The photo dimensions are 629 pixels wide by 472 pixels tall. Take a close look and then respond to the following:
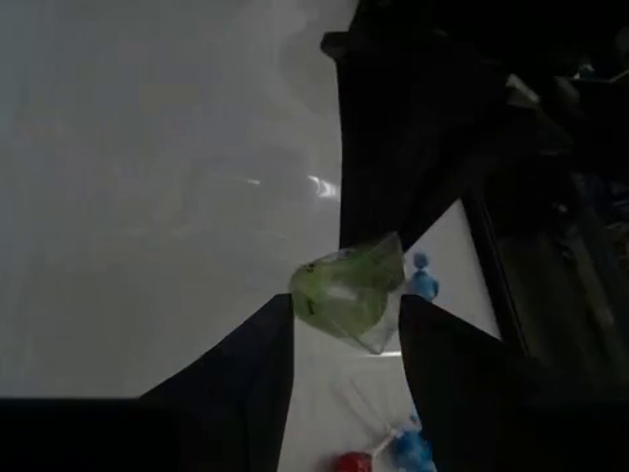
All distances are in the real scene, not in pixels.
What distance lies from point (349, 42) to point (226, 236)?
0.469 ft

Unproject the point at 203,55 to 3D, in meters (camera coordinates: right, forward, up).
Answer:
(-0.076, 0.292, 0.124)

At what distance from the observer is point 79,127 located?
209mm

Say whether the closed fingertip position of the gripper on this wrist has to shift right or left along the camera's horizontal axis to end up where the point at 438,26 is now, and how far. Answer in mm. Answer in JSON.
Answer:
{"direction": "right", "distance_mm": 23}

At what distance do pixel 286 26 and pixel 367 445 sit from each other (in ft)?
1.121

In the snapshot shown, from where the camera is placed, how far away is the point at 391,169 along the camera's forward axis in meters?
0.130

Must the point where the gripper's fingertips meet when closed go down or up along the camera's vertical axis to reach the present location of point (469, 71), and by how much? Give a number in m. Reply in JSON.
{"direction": "up", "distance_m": 0.064}

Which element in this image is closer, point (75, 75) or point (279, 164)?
point (75, 75)

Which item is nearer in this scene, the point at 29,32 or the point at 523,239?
the point at 29,32

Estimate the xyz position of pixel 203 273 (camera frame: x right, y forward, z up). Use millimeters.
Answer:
(-59, 228, -20)

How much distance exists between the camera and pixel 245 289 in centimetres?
24.2

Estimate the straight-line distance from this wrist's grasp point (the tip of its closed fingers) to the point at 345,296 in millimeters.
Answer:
4

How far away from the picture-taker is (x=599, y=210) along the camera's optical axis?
2.464 meters

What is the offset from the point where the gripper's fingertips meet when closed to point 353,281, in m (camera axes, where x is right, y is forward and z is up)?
(0.001, 0.005, 0.007)

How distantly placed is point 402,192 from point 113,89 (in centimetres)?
18.2

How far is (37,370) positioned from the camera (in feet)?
0.526

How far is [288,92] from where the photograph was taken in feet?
1.130

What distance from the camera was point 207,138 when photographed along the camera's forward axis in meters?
0.266

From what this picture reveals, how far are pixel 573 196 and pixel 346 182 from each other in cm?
270.9

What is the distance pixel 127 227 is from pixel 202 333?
64mm

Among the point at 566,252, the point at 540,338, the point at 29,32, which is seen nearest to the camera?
the point at 29,32

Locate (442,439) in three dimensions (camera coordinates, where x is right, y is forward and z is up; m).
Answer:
(0.024, 0.080, -0.039)

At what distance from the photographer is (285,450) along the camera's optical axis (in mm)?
221

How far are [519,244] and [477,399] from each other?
290.8 centimetres

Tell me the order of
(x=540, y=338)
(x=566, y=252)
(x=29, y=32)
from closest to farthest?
(x=29, y=32), (x=540, y=338), (x=566, y=252)

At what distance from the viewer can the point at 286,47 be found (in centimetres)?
36.7

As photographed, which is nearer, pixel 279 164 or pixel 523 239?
pixel 279 164
